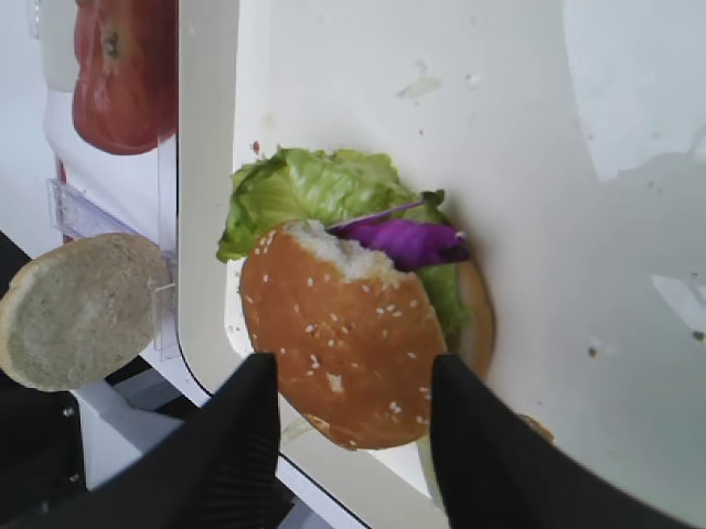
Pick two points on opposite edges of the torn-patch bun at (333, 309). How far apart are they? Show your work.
Physical span ≈ 7.4 cm
Opposite edges: (283, 225), (413, 440)
Span in the image = √((413 - 283)² + (440 - 225)²) = 251 px
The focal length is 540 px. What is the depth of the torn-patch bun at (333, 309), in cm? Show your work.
Distance = focal length × physical span / span in the image = 540 × 7.4 / 251 = 15.9 cm
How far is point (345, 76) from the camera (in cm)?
20.3
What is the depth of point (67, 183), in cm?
38.7
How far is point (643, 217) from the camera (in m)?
0.150
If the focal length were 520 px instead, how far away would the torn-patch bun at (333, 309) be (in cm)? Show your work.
Distance = focal length × physical span / span in the image = 520 × 7.4 / 251 = 15.3 cm
